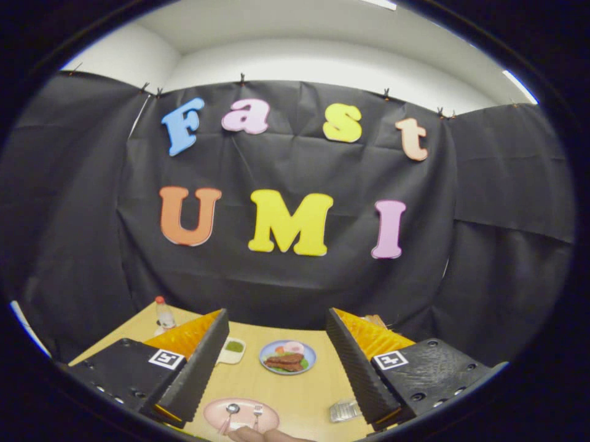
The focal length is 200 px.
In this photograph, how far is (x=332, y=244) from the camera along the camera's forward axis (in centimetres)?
83.9

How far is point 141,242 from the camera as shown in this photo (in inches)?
29.97

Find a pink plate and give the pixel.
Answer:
[214,413]

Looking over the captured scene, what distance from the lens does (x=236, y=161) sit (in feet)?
2.601

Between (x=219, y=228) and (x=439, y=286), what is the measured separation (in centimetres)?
122.4

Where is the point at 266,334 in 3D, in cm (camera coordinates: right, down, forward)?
(-11.2, 53.5, 68.3)

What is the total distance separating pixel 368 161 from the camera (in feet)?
2.684

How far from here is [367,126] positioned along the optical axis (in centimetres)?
80.9

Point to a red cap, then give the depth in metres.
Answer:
[160,301], 0.490 metres

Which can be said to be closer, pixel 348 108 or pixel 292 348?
pixel 292 348

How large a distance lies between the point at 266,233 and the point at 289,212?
0.461ft

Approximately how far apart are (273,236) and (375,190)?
0.509 meters

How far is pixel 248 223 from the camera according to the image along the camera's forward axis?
0.815 meters

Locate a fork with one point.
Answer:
[257,414]

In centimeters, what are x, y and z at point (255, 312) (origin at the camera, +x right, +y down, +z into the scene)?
(-18.2, 49.2, 82.6)

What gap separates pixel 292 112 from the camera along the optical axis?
0.786 metres

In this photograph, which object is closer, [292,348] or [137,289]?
[292,348]

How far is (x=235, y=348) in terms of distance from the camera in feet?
1.788

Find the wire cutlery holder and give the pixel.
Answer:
[343,410]

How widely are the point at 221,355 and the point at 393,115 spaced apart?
1.449 metres

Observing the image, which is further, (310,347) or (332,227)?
(332,227)
